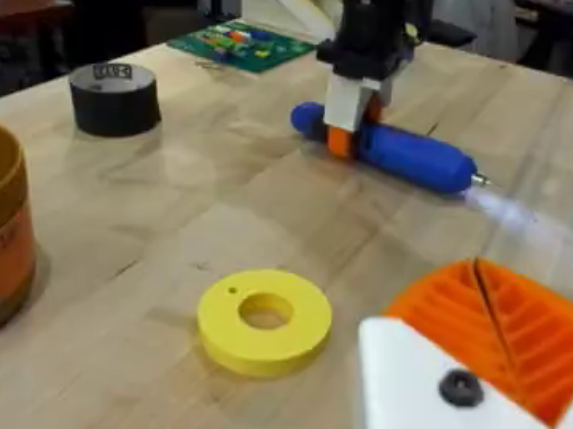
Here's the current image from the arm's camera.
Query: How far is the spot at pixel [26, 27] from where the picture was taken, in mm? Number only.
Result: 1310
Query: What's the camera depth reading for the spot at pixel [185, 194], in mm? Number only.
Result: 534
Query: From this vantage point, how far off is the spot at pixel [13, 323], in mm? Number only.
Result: 389
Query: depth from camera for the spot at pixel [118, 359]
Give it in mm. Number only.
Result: 367
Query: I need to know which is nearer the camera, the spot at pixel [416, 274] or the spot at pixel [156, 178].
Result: spot at pixel [416, 274]
